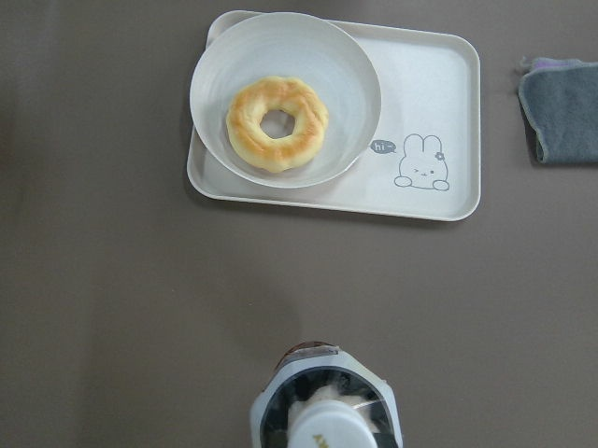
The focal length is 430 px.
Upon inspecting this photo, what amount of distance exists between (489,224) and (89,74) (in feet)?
1.508

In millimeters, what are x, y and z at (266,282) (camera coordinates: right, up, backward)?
(-33, -56, -434)

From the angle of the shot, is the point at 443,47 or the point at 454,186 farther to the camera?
the point at 443,47

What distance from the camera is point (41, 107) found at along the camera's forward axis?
0.457 metres

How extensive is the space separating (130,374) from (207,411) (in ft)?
0.263

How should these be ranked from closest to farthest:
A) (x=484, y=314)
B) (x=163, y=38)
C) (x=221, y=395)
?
(x=221, y=395)
(x=484, y=314)
(x=163, y=38)

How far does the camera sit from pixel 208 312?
16.68 inches

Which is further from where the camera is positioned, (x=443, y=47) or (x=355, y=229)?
(x=443, y=47)

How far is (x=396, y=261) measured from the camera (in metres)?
0.448

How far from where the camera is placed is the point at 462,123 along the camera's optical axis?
0.487 meters

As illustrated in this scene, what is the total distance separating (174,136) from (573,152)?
1.424 ft

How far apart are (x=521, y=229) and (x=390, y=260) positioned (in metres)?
0.150

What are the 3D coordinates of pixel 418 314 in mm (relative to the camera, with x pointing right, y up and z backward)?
(119, -88, -438)

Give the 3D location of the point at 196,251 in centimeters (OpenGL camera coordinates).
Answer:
(-10.3, -2.5, -43.6)

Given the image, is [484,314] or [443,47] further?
[443,47]

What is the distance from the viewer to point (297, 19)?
47.9cm

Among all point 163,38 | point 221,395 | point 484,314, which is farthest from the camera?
point 163,38

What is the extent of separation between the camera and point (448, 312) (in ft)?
1.444

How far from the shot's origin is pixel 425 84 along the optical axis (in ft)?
1.625

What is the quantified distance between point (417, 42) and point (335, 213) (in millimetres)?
230

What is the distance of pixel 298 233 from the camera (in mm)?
447

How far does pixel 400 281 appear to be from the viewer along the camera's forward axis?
1.456ft

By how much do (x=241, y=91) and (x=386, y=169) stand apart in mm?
173
